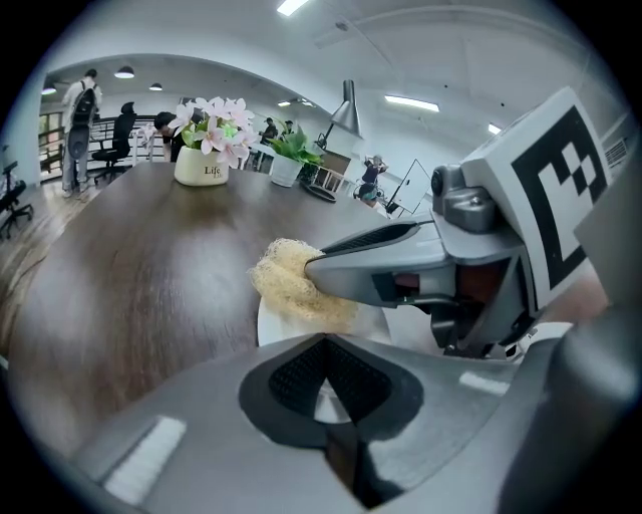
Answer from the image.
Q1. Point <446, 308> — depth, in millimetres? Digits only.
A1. 78

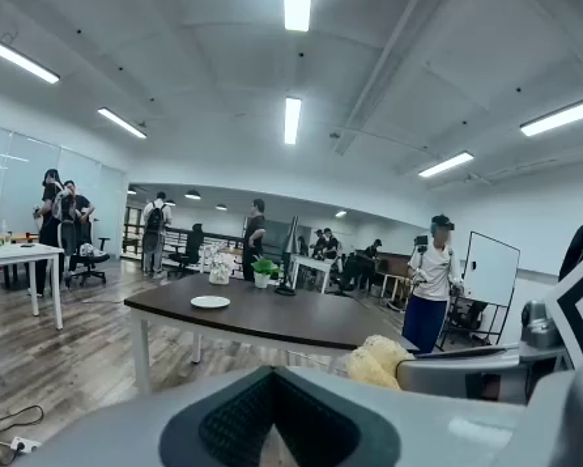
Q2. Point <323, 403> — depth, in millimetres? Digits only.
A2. 57

